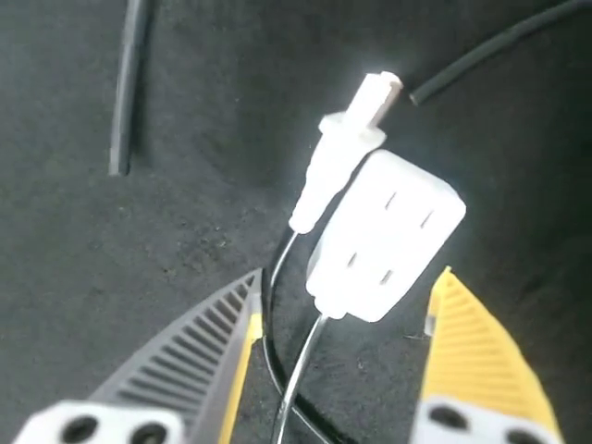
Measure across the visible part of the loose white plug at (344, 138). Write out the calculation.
True span ≈ 4.3 cm
Endpoints: (301, 192), (396, 76)
Span in the image = √((396 − 301)² + (192 − 76)²) = 150 px
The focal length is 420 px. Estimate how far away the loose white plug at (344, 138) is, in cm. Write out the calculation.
Depth = focal length × true span ÷ span in the image = 420 × 4.3 ÷ 150 = 12.0 cm
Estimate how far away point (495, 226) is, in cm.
13.9
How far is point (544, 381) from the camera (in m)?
0.17
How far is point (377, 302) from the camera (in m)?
0.13
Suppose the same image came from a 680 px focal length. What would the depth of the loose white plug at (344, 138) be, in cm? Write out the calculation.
Depth = focal length × true span ÷ span in the image = 680 × 4.3 ÷ 150 = 19.5 cm
